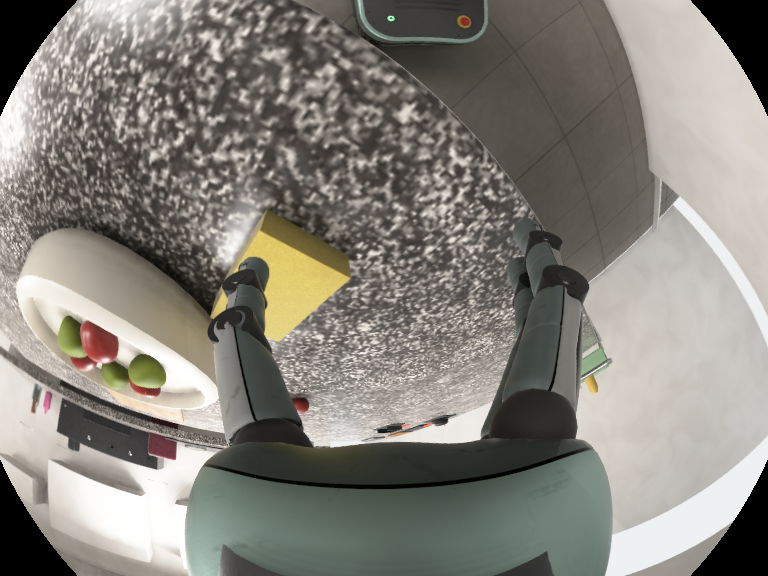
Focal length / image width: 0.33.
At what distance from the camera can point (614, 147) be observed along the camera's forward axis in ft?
3.404

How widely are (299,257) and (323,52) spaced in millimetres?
152

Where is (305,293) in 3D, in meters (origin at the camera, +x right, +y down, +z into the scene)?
(-0.073, 0.005, 0.227)

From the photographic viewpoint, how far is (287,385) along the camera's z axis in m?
0.485

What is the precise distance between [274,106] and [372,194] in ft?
0.338

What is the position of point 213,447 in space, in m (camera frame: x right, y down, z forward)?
(-1.711, 1.600, 1.780)

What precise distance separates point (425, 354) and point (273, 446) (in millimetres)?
441

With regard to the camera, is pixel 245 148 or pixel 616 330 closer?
pixel 245 148

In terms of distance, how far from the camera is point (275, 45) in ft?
0.305

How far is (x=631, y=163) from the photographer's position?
1125 millimetres

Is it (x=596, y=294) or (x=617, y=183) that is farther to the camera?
(x=596, y=294)

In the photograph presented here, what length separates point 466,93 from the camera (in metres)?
0.851

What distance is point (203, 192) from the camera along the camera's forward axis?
15.8 cm

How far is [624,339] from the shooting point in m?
1.840

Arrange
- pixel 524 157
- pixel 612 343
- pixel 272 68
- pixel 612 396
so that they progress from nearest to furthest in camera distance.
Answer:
pixel 272 68
pixel 524 157
pixel 612 396
pixel 612 343

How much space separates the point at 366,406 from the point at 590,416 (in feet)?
9.174

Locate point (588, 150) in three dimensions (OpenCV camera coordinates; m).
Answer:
(1.309, -0.880, 1.076)

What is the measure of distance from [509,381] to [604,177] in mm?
2160

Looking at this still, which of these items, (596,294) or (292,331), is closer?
(292,331)

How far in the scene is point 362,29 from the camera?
506mm

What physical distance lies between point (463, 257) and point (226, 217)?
24.0cm

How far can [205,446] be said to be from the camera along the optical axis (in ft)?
5.669

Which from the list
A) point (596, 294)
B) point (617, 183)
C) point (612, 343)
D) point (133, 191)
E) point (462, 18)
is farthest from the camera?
point (596, 294)
